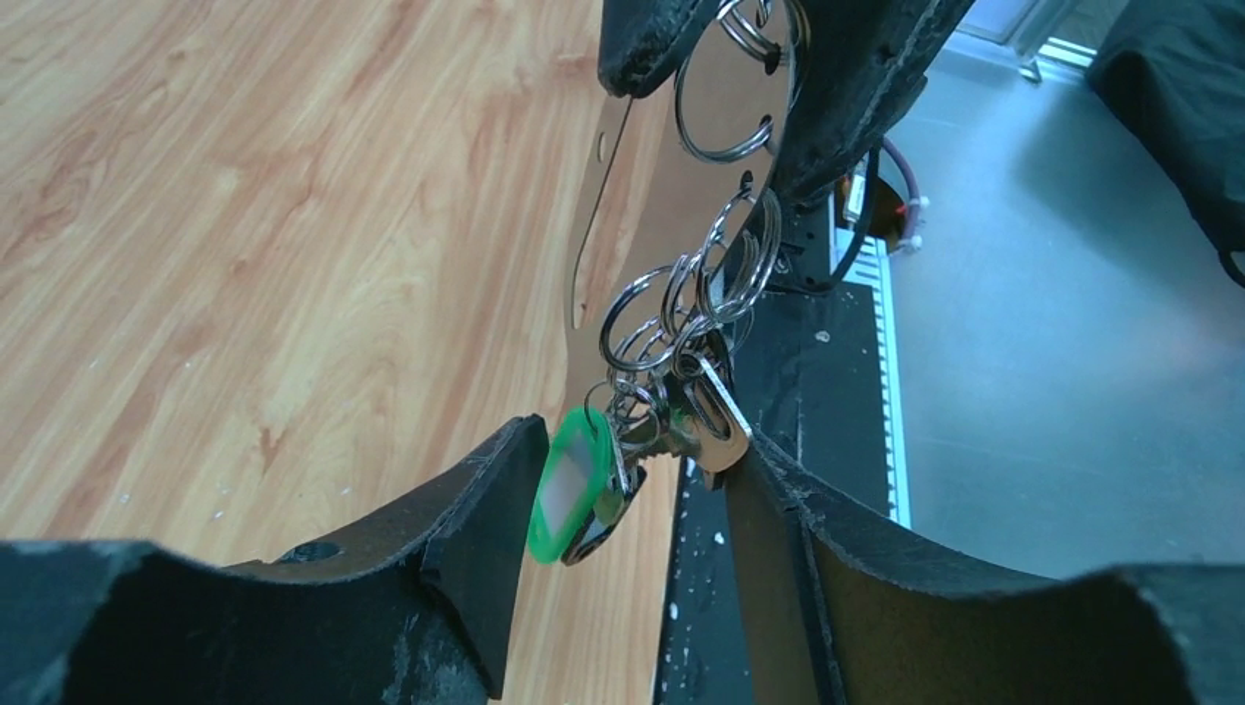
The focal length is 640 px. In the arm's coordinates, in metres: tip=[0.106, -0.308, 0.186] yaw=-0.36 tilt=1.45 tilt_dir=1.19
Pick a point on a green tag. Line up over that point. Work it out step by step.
Green tag: at (577, 463)
Spot straight below the gripper: (628, 432)
Error right in the image: about -0.012 m
Error up in the image: about -0.009 m
Image right, in the arm's axes = (cos(yaw), sin(yaw)) = (cos(-0.36), sin(-0.36)) = (0.936, -0.352)
Image up, in the arm's axes = (-sin(yaw), cos(yaw)) = (0.352, 0.936)
Move = error right * image right + error up * image up = -0.012 * (0.936, -0.352) + (-0.009) * (0.352, 0.936) = (-0.014, -0.004) m
Goal = tip + move = (0.106, -0.308) + (-0.014, -0.004) = (0.092, -0.312) m
Length of the move = sqrt((-0.014)^2 + (-0.004)^2) = 0.015 m
Lined up before moving (within 0.02 m)? 0.015 < 0.02, so yes
